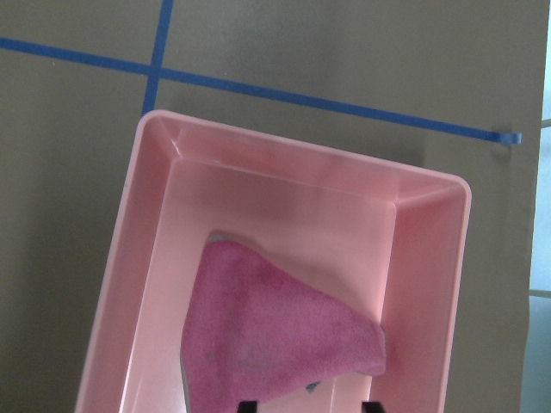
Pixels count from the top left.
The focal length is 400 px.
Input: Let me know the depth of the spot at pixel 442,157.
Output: 40.8 centimeters
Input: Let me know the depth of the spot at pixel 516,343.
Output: 40.1 centimeters
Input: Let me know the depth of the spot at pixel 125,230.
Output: 27.1 centimeters
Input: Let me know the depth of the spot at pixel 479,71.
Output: 42.0 centimeters
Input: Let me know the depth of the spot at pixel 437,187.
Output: 31.6 centimeters
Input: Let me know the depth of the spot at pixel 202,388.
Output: 32.8 centimeters
